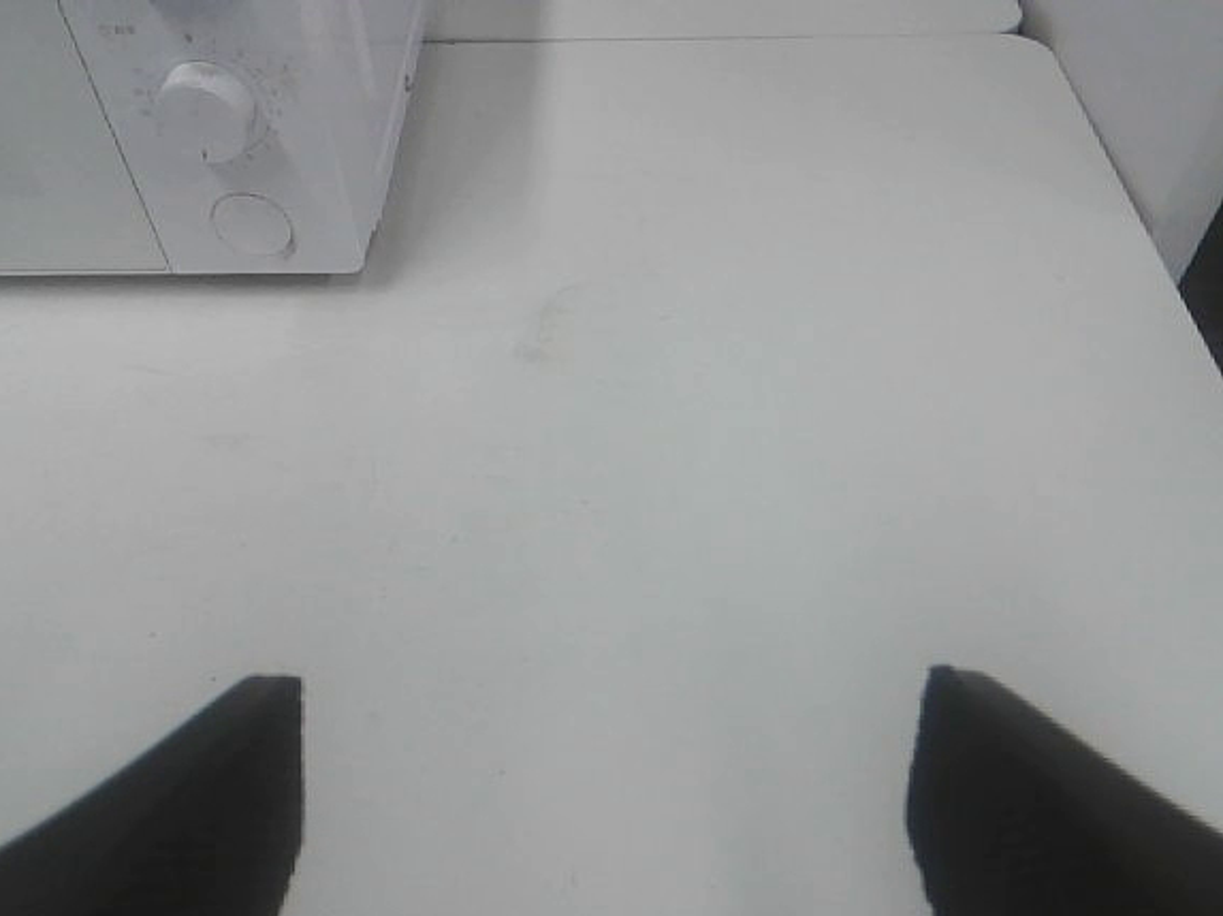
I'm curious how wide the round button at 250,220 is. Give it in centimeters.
3.5 centimeters
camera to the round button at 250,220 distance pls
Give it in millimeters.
492 millimeters
